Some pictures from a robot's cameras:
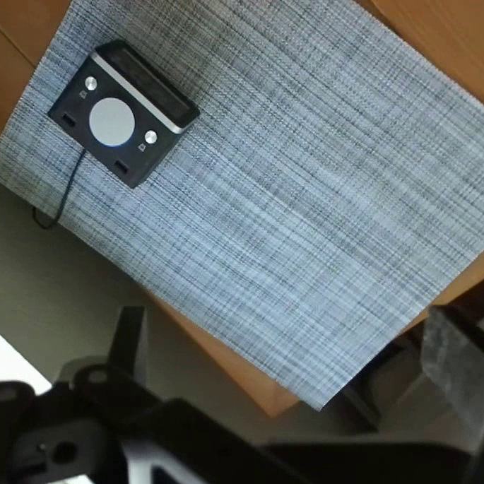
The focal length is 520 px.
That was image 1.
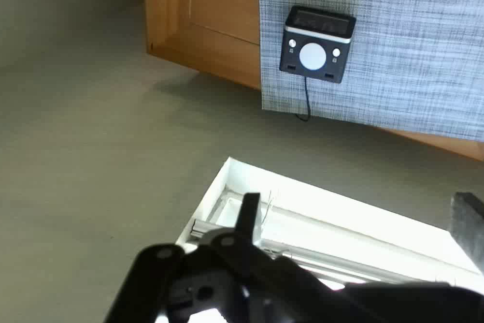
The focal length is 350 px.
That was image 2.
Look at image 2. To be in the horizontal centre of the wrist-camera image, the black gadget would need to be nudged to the left.
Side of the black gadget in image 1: left.
